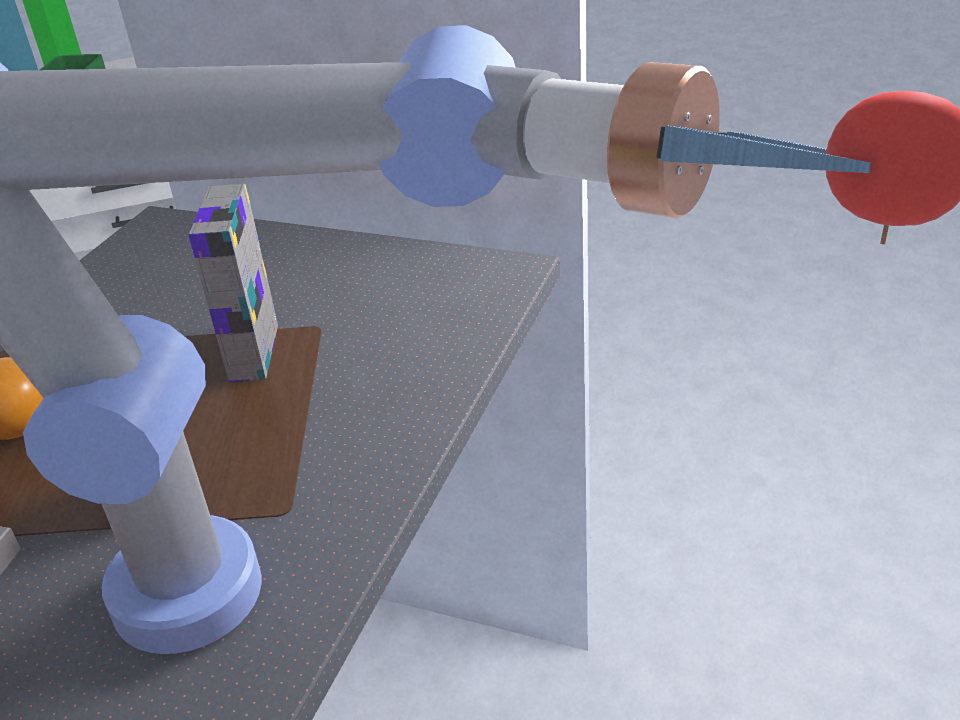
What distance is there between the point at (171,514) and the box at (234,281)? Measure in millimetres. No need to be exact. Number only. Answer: 294
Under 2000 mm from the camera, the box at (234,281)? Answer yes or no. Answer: Yes
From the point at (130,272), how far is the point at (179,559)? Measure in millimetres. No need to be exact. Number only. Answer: 567
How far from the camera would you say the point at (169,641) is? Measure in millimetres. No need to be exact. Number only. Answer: 717
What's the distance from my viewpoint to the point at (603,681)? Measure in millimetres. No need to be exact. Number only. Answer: 1597
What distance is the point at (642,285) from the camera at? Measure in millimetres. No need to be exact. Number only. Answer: 2517
